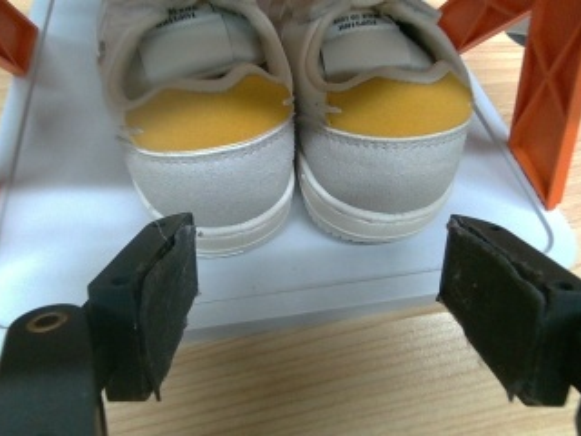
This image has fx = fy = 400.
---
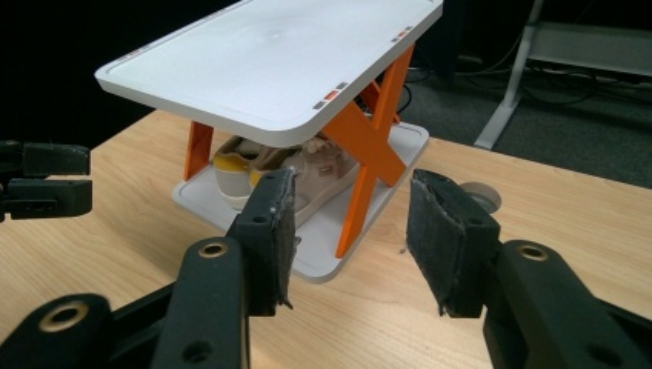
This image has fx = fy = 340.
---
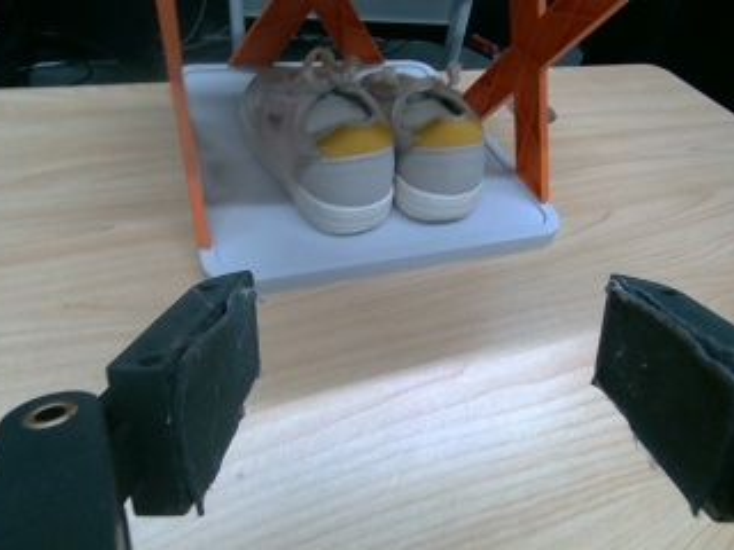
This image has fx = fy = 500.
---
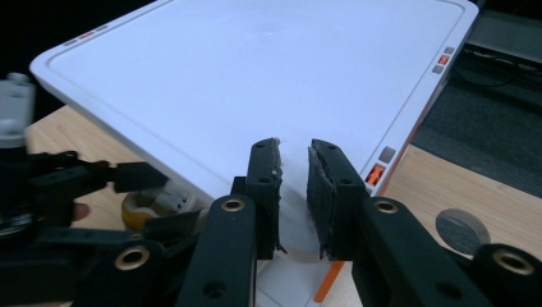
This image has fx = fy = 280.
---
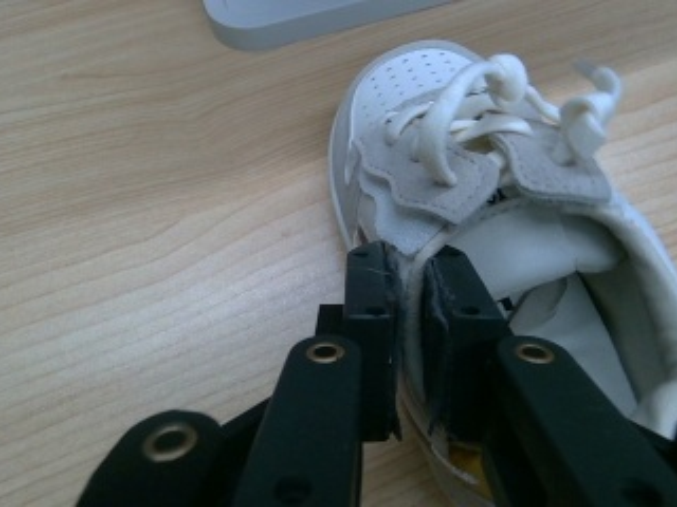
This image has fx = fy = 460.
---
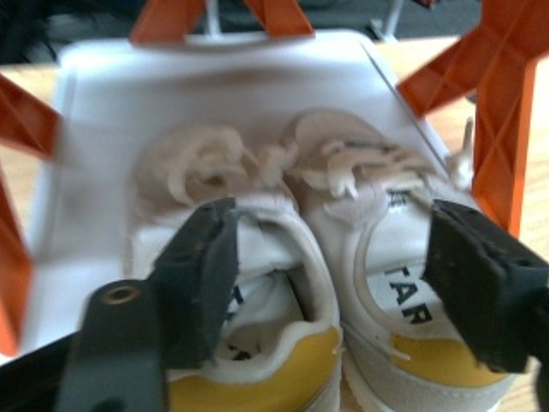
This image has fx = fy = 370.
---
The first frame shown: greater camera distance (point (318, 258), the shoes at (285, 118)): point (318, 258)
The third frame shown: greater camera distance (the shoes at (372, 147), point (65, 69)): point (65, 69)
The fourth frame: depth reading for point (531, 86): 1.420m
